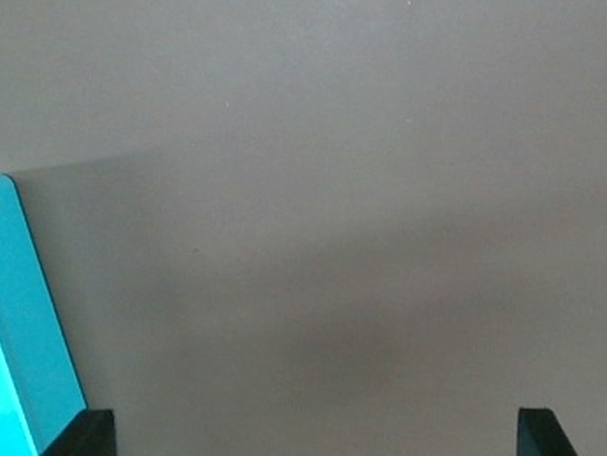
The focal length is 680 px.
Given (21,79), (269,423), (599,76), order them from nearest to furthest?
1. (599,76)
2. (21,79)
3. (269,423)

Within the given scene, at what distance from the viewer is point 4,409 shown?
1.991 ft

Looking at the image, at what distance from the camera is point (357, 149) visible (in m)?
0.542

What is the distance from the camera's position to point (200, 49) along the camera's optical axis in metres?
0.536

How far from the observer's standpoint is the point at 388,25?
1.707 ft

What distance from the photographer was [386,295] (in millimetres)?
565

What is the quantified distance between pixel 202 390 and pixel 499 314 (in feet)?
0.839

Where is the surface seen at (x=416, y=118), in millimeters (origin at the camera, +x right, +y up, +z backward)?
(91, 88, -533)

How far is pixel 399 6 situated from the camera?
51.6 cm

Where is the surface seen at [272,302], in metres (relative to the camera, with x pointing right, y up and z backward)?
(-0.024, -0.060, -0.573)

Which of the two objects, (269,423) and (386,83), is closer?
(386,83)

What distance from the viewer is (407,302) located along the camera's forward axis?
1.852 ft

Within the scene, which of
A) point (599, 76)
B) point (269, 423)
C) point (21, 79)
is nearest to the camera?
point (599, 76)

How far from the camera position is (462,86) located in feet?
1.723

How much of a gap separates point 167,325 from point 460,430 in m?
0.262

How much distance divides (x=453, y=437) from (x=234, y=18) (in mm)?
392

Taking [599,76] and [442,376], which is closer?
[599,76]

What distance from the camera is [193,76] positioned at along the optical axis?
0.541 meters

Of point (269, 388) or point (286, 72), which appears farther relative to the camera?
point (269, 388)

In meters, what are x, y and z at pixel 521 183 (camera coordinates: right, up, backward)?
(0.177, 0.036, -0.537)

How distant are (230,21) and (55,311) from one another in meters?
0.280

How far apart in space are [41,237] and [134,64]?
0.163 metres

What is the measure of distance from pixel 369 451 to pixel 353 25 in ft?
1.168
